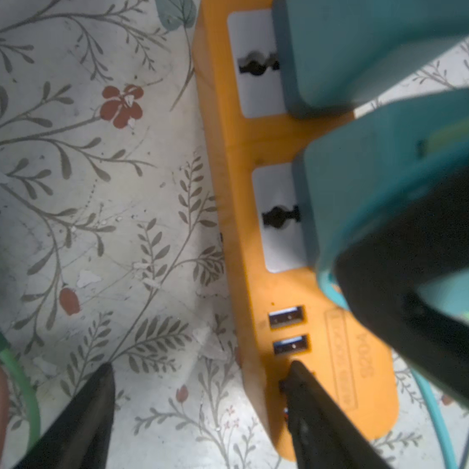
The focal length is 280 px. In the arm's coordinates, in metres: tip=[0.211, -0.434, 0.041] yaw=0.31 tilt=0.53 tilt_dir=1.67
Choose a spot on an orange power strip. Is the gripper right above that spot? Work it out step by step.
Orange power strip: at (348, 359)
Going straight down, the gripper lands at: (190, 344)
Error right in the image ≈ 0.050 m
Error up in the image ≈ 0.005 m, ignoring height (the point only appears below the landing spot because of the viewpoint)
Image right, in the arm's axes = (cos(yaw), sin(yaw)) = (cos(0.31), sin(0.31)) = (0.952, 0.305)
Image up, in the arm's axes = (-sin(yaw), cos(yaw)) = (-0.305, 0.952)
Move = error right * image right + error up * image up = 0.050 * (0.952, 0.305) + 0.005 * (-0.305, 0.952) = (0.046, 0.020) m
Goal = tip + move = (0.211, -0.434) + (0.046, 0.020) = (0.257, -0.414) m
Length of the move = sqrt(0.046^2 + 0.020^2) = 0.050 m
Lined up (within 0.02 m)? 0.050 >= 0.02, so no
